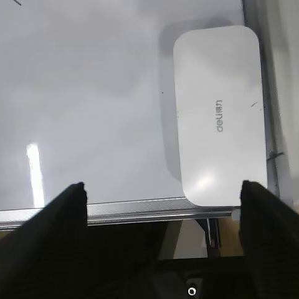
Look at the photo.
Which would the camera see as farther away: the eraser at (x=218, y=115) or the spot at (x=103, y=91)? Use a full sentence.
Looking at the eraser at (x=218, y=115) and the spot at (x=103, y=91), the one further back is the spot at (x=103, y=91).
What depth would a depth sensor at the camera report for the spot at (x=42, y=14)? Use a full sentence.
The camera sees the spot at (x=42, y=14) at a depth of 284 mm.
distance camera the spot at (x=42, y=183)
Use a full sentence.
The image puts the spot at (x=42, y=183) at a depth of 297 mm.
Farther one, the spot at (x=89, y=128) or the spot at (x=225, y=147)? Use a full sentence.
As for the spot at (x=89, y=128) and the spot at (x=225, y=147), the farther away is the spot at (x=89, y=128).
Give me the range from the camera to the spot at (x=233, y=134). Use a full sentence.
The image puts the spot at (x=233, y=134) at a depth of 224 mm.
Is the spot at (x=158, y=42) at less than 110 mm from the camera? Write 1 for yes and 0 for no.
0
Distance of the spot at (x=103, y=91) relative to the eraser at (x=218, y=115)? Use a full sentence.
A string stretched from the eraser at (x=218, y=115) to the spot at (x=103, y=91) would measure 110 mm.
